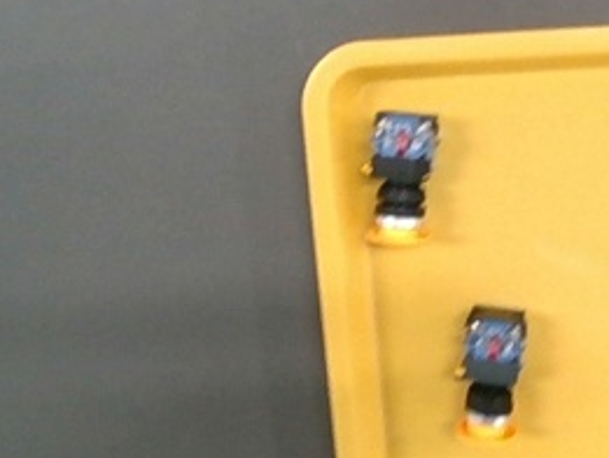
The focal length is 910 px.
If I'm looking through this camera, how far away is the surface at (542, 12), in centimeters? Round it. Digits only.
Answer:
50
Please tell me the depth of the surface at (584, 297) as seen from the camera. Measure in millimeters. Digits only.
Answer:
532
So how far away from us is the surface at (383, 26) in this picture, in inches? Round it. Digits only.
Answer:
21
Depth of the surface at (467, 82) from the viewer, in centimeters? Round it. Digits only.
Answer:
52
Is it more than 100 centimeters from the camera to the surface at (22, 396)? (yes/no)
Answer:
No
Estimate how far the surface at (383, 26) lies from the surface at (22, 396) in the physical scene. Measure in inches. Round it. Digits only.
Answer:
14
